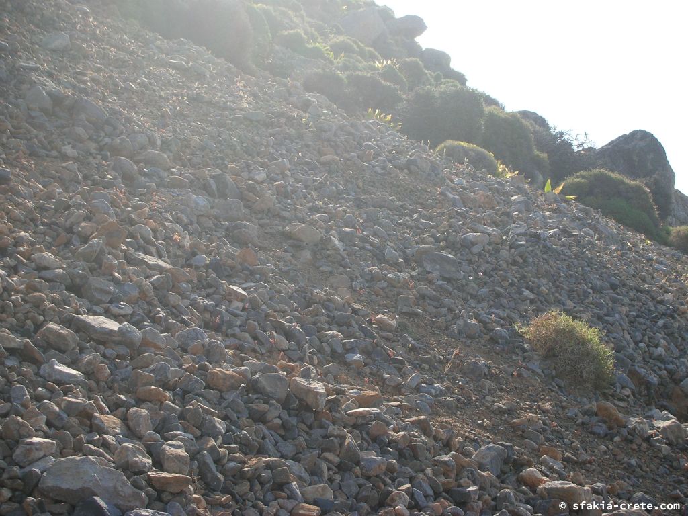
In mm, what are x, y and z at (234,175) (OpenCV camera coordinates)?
(-1359, -1027, 7762)

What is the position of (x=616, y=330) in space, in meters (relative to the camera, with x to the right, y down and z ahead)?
(3.44, 0.91, 7.91)

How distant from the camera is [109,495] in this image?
297 centimetres

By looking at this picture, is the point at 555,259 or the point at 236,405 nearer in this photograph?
the point at 236,405

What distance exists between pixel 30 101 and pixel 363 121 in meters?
7.07

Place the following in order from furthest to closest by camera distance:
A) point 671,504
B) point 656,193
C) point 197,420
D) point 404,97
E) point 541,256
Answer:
1. point 656,193
2. point 404,97
3. point 541,256
4. point 671,504
5. point 197,420

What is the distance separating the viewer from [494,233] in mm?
9008

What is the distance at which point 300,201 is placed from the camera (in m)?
7.91

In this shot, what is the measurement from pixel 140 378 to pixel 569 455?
353cm

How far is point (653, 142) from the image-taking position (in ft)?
81.0

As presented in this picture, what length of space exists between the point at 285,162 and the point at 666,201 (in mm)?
18218

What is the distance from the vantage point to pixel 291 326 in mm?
5387

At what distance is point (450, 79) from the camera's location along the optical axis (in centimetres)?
2902

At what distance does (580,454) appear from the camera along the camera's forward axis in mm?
5305

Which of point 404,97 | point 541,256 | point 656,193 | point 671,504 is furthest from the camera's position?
point 656,193

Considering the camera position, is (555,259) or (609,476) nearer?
(609,476)

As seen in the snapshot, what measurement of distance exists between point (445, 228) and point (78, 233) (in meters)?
5.27

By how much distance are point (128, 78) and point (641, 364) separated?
298 inches

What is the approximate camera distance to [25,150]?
590 centimetres

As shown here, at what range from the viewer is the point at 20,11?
845 centimetres

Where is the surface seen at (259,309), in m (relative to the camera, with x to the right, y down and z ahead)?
(-0.74, 0.45, 5.45)

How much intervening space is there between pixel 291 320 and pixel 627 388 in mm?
3858
